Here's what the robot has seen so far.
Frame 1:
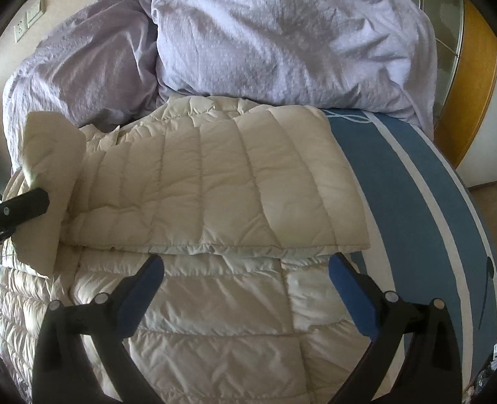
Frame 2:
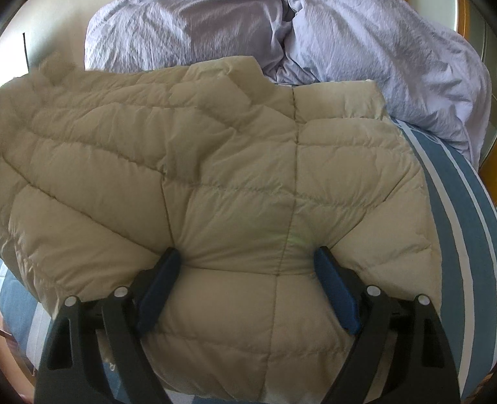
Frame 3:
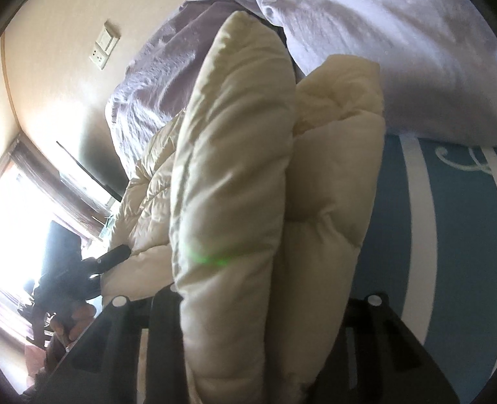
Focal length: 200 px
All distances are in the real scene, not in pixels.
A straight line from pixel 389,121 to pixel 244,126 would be 21 cm long.
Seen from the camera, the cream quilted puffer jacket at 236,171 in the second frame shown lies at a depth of 12 cm.
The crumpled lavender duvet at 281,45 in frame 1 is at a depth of 21 cm.
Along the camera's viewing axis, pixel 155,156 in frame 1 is 20 cm out.
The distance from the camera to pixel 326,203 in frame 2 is 11 cm.
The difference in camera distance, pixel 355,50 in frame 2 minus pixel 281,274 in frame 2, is 13 cm.
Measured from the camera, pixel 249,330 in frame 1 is 11 cm away.
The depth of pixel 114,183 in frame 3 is 97 cm.
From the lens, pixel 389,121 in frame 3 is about 17 cm away.
